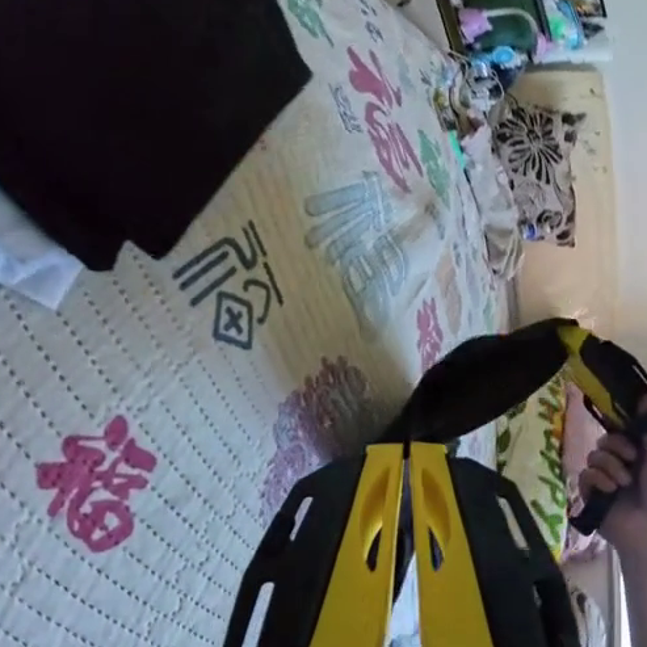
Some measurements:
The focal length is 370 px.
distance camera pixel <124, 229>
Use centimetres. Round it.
12
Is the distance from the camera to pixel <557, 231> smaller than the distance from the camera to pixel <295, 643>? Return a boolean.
False
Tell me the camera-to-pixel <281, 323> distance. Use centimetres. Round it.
25
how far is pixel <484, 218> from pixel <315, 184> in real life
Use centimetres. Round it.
114
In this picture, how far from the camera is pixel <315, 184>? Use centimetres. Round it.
30
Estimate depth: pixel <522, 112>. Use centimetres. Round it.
134
